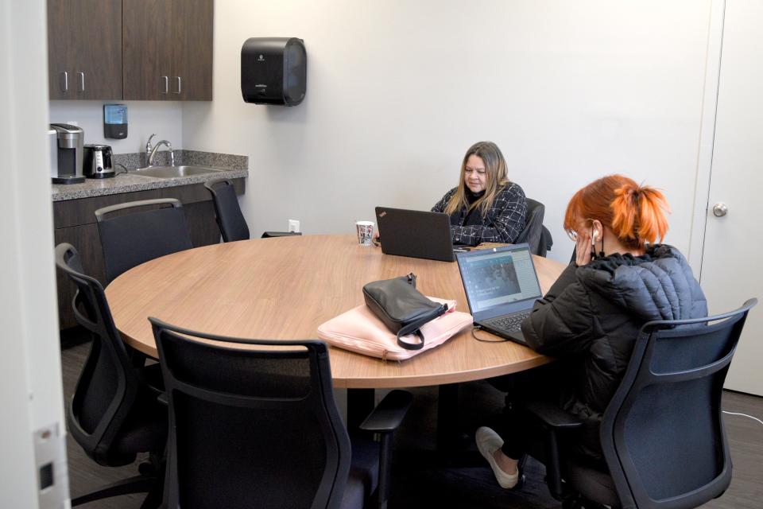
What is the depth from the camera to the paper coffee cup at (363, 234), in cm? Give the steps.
Opposite edges: (365, 220), (365, 245)
True size across the line of sight ~ 11.6 cm
Apparent size = 245 - 220 = 25 px
Focal length ~ 750 px
Depth = focal length * true size / apparent size = 750 * 11.6 / 25 = 348.0 cm
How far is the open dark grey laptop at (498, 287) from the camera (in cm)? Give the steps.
Opposite edges: (497, 247), (522, 345)
True size across the line of sight ~ 33.0 cm
Apparent size = sqrt((522 - 497)**2 + (345 - 247)**2) = 101 px
Depth = focal length * true size / apparent size = 750 * 33.0 / 101 = 245.0 cm
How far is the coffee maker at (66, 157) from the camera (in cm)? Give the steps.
Opposite edges: (66, 123), (67, 184)
True size across the line of sight ~ 35.2 cm
Apparent size = sqrt((67 - 66)**2 + (184 - 123)**2) = 61 px
Depth = focal length * true size / apparent size = 750 * 35.2 / 61 = 432.8 cm
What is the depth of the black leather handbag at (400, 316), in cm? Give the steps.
Opposite edges: (362, 288), (424, 345)
True size across the line of sight ~ 23.8 cm
Apparent size = sqrt((424 - 362)**2 + (345 - 288)**2) = 84 px
Depth = focal length * true size / apparent size = 750 * 23.8 / 84 = 212.5 cm
